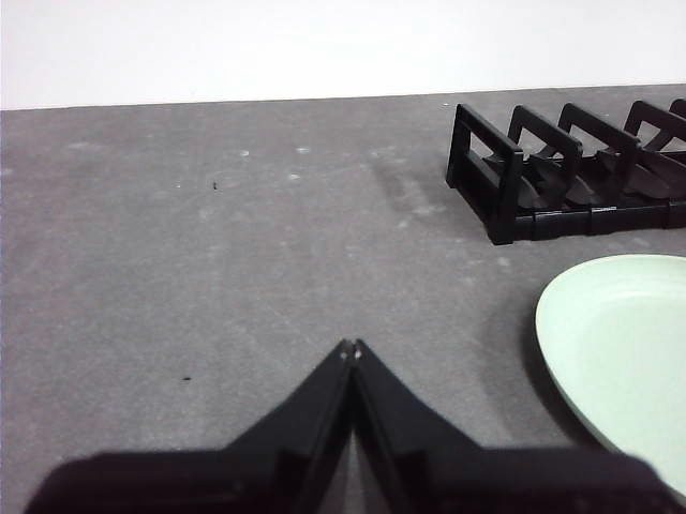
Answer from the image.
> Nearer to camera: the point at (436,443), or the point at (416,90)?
The point at (436,443)
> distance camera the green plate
Around 0.282m
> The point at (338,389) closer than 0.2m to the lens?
Yes
